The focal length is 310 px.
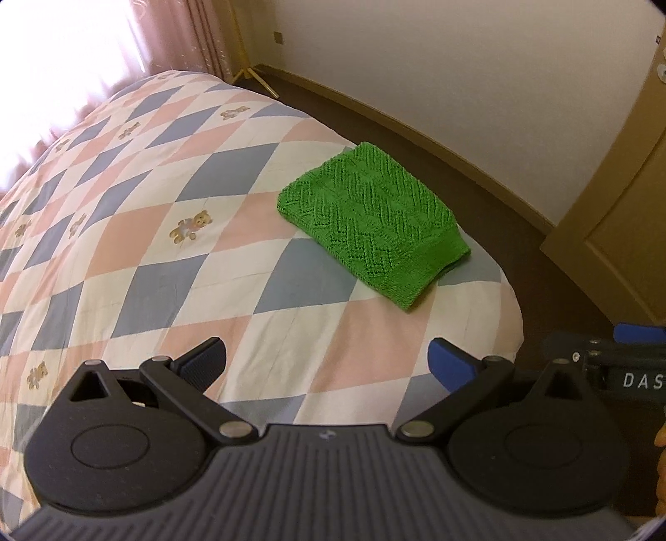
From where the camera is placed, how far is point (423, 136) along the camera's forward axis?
54.61 inches

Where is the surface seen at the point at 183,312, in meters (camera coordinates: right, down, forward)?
(-0.231, 0.078, 0.451)

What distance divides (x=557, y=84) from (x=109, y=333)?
1.423 meters

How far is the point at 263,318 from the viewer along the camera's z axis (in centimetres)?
43.5

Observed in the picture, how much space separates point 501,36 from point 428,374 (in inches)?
44.26

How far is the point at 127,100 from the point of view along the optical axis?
86.0cm

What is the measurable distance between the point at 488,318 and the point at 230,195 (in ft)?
1.635

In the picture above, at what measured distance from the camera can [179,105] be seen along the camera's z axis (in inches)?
30.12

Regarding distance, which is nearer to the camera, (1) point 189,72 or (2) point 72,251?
(2) point 72,251

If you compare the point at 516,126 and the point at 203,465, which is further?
the point at 516,126

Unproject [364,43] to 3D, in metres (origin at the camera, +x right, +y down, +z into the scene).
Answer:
(0.176, -1.054, 1.198)

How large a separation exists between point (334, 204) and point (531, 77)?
0.951 m

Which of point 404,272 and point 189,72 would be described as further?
point 189,72

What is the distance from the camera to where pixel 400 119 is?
1418 mm

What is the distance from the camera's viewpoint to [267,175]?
22.56 inches

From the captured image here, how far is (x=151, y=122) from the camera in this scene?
74.1 cm

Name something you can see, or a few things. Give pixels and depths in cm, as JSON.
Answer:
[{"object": "quilt", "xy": [166, 258], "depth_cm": 49.4}]

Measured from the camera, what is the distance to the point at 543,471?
38mm
